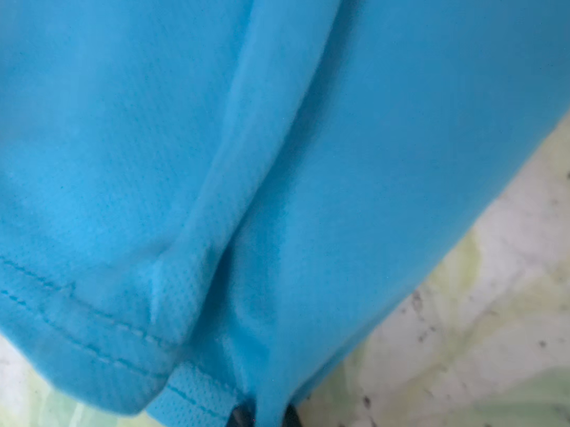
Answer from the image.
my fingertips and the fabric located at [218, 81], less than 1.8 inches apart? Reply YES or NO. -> NO.
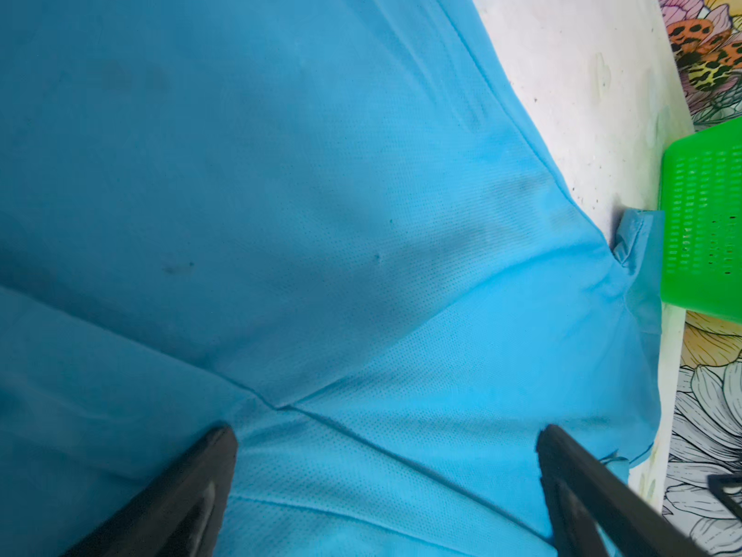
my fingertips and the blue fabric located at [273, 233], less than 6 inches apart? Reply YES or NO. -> YES.
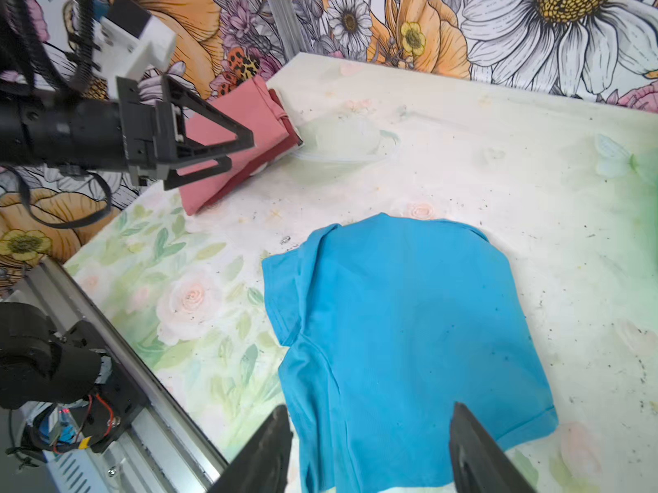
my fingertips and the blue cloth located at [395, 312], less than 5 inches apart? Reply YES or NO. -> NO.
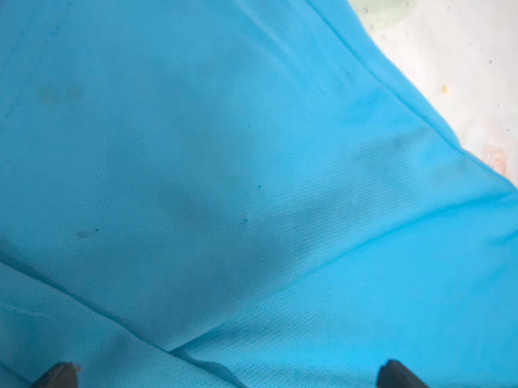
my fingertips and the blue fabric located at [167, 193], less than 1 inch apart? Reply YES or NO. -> NO.
